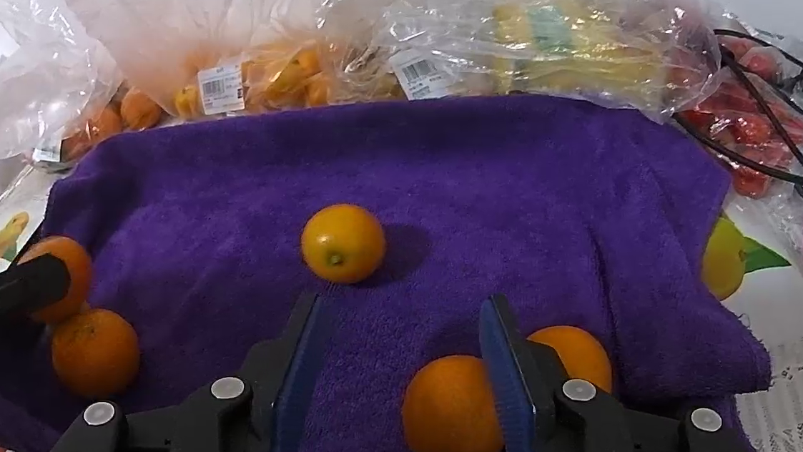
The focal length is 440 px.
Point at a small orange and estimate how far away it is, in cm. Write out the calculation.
Position in the image: (343, 244)
Edge pixels: (300, 244), (386, 244)
Size in the image = 386 - 300 = 86 px
Physical size: about 3.4 cm
Distance = focal length * physical size / size in the image = 440 * 3.4 / 86 = 17.4 cm
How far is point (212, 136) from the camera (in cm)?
25.2
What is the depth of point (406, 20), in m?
0.228
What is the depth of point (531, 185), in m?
0.209
